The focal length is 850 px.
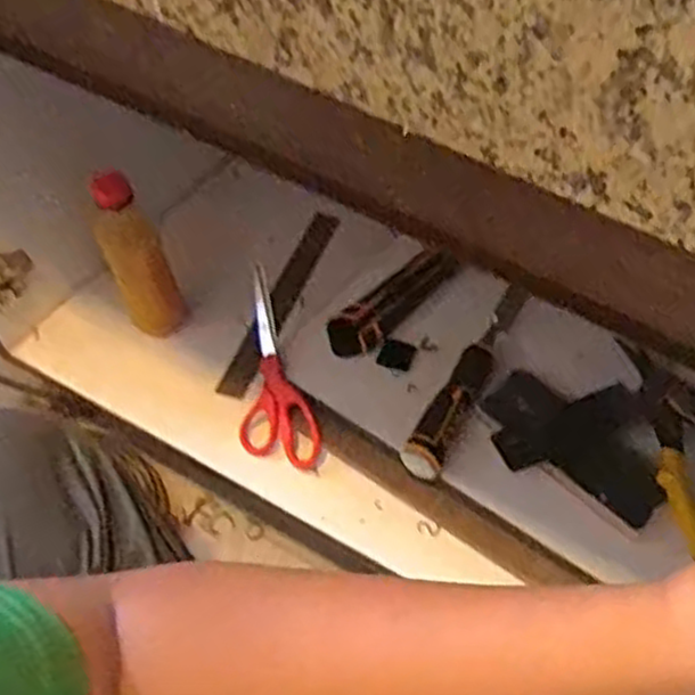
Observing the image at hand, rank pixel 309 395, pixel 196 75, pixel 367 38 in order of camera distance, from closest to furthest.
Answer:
pixel 367 38, pixel 196 75, pixel 309 395

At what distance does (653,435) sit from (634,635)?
41.4cm

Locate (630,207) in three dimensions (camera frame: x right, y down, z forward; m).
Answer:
(0.084, -0.040, 0.243)

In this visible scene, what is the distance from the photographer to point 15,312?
35.98 inches

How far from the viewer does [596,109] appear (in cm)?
22.9

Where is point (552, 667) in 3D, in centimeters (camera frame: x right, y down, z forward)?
(7.7, 12.0, 30.0)

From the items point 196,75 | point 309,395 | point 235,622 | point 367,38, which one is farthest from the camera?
point 309,395

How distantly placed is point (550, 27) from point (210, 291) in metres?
0.803

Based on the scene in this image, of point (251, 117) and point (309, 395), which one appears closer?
point (251, 117)

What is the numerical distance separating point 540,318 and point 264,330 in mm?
259

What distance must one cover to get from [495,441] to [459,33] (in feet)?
1.636

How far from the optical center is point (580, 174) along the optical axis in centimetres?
24.7

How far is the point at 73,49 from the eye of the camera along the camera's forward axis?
0.561 meters

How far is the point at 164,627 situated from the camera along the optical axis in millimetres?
350

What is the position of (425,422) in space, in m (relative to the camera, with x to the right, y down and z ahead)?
(0.070, 0.066, 0.719)

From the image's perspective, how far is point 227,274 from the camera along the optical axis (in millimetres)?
992

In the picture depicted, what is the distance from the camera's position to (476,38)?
9.43 inches

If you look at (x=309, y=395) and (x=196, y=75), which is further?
(x=309, y=395)

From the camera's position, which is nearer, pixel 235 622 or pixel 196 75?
pixel 235 622

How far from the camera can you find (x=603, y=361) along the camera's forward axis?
0.801m

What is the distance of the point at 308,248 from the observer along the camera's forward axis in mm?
969

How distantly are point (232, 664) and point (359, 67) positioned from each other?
0.742 ft

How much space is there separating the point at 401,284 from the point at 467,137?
0.565 m
